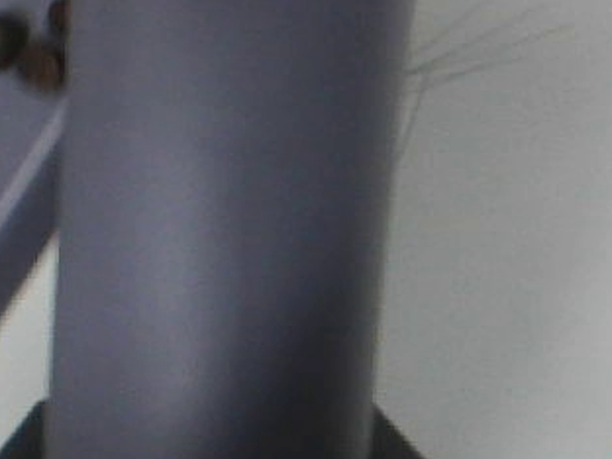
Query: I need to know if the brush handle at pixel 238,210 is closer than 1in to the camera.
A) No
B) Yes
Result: A)
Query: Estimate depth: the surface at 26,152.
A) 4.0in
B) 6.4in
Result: B)
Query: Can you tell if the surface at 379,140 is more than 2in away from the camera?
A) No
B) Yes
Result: B)
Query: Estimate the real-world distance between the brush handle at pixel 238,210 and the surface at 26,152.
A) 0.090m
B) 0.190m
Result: A)
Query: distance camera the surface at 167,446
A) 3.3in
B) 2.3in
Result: A)
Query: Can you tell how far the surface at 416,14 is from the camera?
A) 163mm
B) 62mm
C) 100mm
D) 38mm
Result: A)
